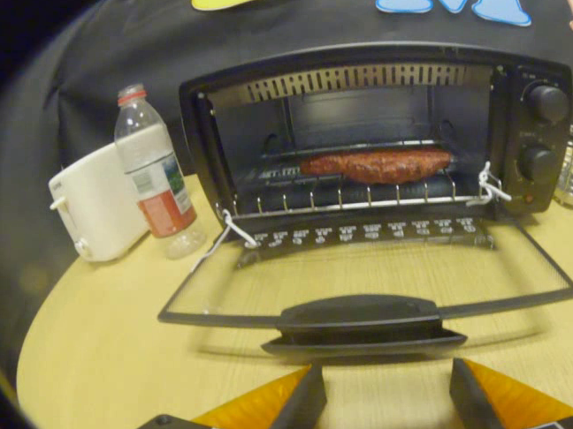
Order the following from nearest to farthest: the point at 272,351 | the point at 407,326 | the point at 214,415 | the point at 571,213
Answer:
the point at 214,415 → the point at 407,326 → the point at 272,351 → the point at 571,213

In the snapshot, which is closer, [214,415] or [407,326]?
[214,415]

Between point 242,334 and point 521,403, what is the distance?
0.632 feet

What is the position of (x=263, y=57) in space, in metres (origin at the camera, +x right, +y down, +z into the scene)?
(-0.031, -0.145, 0.200)

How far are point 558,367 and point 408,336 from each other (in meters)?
0.106

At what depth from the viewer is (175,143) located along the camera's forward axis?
0.647 m

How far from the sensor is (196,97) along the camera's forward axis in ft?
0.767

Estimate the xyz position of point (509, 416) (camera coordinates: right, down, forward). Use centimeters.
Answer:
(7.1, 8.1, 5.0)

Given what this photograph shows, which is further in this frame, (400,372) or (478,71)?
(478,71)

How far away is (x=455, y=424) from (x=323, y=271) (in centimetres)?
17.1

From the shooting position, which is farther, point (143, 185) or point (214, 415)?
point (143, 185)

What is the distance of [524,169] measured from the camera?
0.176 m

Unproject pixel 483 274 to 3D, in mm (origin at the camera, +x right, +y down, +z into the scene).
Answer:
(147, 51, 171)

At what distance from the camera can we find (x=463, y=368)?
0.318ft

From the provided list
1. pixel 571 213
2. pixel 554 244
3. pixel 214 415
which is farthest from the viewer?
pixel 571 213

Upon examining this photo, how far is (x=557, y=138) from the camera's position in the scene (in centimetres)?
15.3

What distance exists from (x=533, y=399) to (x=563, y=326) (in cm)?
10.7

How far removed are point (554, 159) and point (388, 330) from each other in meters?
0.221

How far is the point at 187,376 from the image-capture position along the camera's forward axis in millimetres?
175

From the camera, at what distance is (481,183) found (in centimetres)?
20.1

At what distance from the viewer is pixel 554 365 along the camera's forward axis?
8.5 centimetres

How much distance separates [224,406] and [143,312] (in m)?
0.218

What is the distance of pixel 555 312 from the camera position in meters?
0.118
